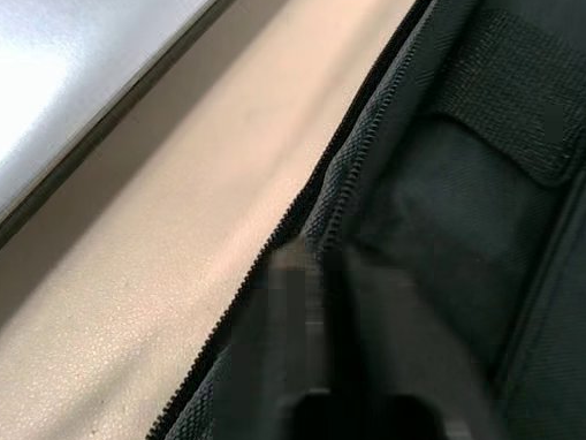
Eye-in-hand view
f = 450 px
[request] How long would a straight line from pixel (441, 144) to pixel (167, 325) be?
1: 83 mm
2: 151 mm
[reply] 1
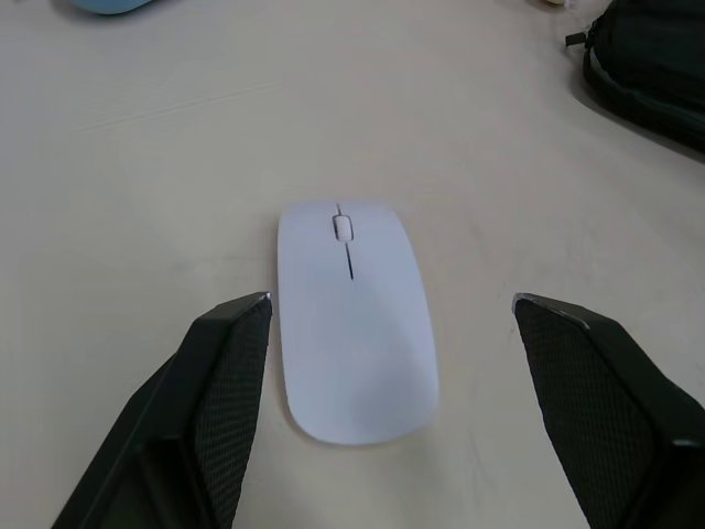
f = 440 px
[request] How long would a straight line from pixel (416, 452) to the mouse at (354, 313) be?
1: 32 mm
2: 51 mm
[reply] 2
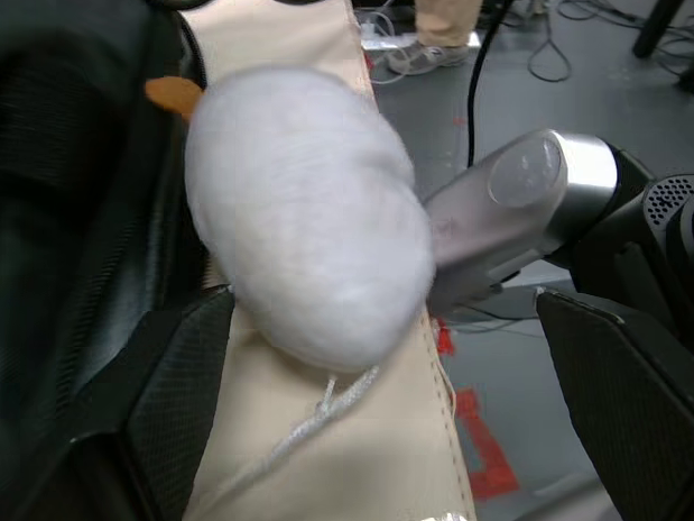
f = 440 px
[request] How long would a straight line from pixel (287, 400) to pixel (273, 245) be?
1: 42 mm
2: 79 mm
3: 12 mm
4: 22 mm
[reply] 1
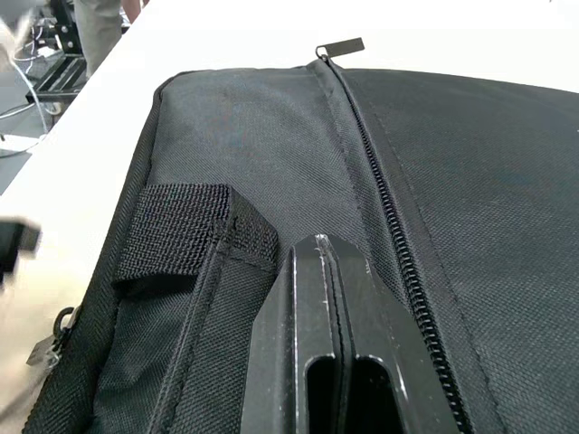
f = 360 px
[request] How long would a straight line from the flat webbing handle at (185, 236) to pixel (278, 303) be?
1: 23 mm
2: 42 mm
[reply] 2
